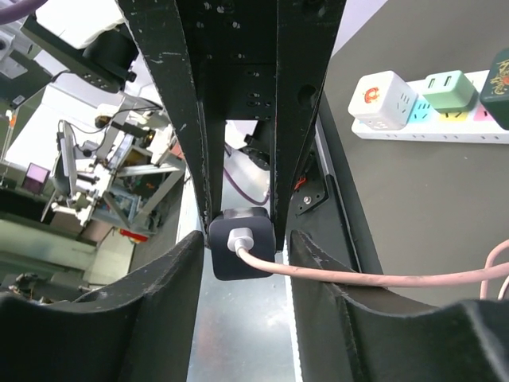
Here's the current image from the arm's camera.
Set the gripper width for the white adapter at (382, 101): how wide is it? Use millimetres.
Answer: About 76 mm
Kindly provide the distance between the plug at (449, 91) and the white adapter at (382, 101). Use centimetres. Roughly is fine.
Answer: About 7 cm
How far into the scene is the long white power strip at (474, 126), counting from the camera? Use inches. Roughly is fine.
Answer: About 13 in
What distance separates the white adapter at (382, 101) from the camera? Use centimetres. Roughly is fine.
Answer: About 38 cm
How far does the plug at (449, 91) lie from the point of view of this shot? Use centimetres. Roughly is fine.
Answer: About 33 cm
